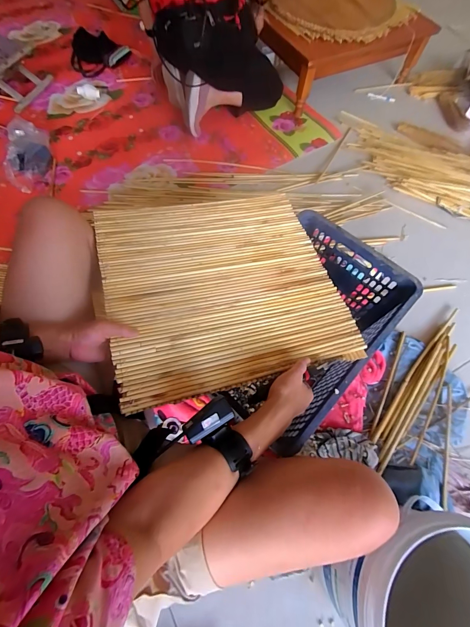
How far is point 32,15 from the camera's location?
164.8 centimetres

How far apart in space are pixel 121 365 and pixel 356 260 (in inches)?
24.37

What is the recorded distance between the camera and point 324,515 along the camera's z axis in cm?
32.5

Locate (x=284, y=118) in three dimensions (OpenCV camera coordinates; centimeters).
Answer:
(23.1, -93.6, 136.7)

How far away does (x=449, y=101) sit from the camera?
57.10 inches

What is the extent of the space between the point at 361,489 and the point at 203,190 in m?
1.09

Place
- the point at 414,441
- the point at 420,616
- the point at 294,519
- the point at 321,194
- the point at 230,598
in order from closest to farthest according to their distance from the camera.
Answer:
the point at 294,519, the point at 420,616, the point at 230,598, the point at 414,441, the point at 321,194

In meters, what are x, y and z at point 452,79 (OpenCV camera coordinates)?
(1.092, -1.188, 1.480)

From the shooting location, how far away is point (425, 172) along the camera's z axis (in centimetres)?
117.5

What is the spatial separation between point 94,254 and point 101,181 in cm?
75.7

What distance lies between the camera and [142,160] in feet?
3.93

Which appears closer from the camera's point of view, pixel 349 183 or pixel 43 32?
pixel 349 183

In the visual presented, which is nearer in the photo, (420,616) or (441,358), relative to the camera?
(420,616)

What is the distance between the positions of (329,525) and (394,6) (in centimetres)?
200.7

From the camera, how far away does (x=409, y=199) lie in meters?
1.16

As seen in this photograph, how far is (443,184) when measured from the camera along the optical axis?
114.7cm

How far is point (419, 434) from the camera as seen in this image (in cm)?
79.9

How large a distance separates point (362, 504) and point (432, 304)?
860 millimetres

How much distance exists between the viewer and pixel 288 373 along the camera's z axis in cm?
46.4

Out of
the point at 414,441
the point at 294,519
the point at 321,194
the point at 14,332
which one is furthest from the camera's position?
the point at 321,194

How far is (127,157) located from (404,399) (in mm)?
1348

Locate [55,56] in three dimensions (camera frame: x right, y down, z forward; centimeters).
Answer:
(-95.6, -136.6, 145.4)

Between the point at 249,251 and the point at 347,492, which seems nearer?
the point at 347,492
